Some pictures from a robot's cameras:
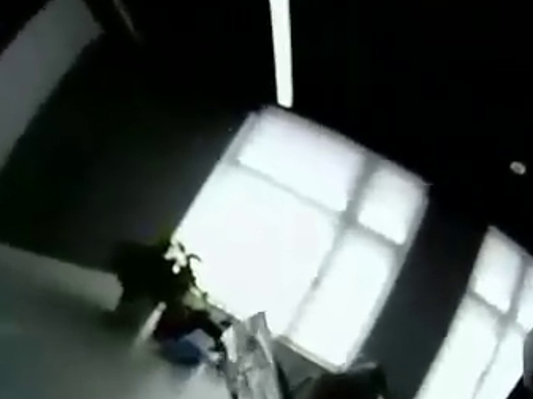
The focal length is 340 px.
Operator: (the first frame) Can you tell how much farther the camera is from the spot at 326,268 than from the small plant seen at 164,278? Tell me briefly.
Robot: Something like 1.39 meters.
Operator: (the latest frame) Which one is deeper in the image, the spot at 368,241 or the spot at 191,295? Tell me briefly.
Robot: The spot at 368,241, I'd say.
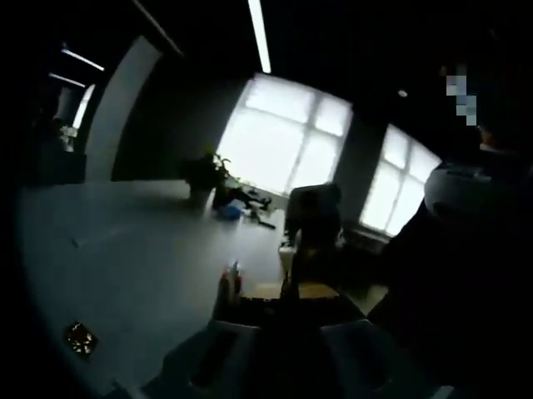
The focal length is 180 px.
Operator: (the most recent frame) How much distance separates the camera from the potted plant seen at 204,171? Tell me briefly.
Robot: It's roughly 1.00 meters from the lens.
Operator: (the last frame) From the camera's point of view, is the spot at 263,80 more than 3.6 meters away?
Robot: no
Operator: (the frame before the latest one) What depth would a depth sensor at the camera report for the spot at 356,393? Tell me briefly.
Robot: Somewhere near 0.27 meters.
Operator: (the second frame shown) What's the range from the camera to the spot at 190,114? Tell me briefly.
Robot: 2.08 meters, roughly.
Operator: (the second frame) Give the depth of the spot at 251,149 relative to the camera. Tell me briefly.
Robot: Roughly 2.36 meters.
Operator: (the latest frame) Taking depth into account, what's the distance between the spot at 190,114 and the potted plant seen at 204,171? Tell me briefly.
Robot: It's about 1.80 meters.
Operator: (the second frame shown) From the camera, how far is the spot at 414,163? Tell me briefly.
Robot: About 2.43 meters from the camera.
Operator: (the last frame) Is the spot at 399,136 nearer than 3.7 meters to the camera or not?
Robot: yes
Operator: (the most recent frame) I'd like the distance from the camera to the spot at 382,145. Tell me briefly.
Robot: Maybe 2.39 meters.
